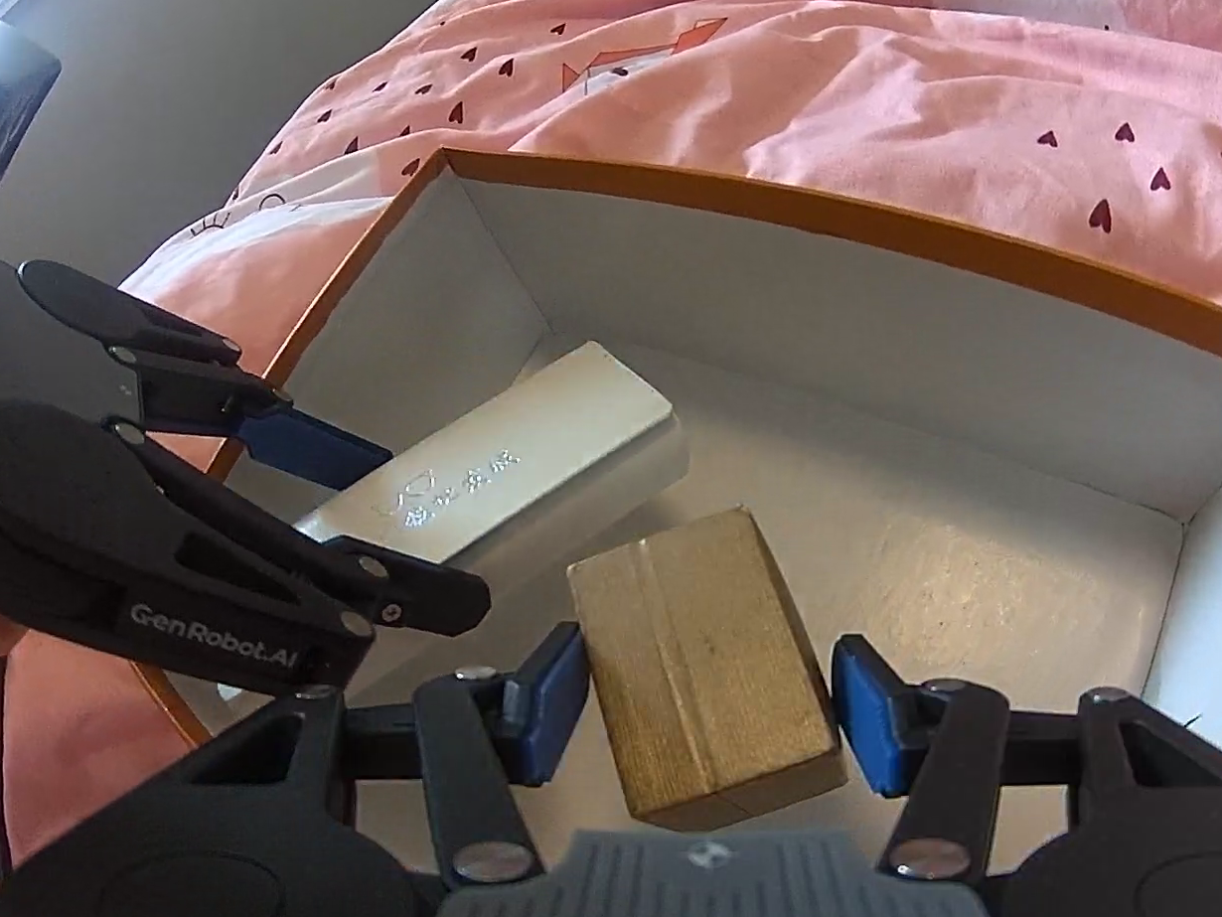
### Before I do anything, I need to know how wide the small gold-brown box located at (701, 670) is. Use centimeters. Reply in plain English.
The small gold-brown box located at (701, 670) is roughly 4.2 cm across.

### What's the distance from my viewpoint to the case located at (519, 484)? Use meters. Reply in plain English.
The range from the camera to the case located at (519, 484) is 0.203 m.

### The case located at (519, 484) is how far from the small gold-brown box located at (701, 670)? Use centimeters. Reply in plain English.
The small gold-brown box located at (701, 670) and the case located at (519, 484) sit about 9.0 cm from each other.

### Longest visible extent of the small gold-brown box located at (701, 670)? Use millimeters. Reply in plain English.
At its longest, the small gold-brown box located at (701, 670) measures roughly 60 mm.

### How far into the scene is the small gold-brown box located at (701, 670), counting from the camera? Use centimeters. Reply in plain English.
In camera coordinates, the small gold-brown box located at (701, 670) has a depth of 13.8 cm.

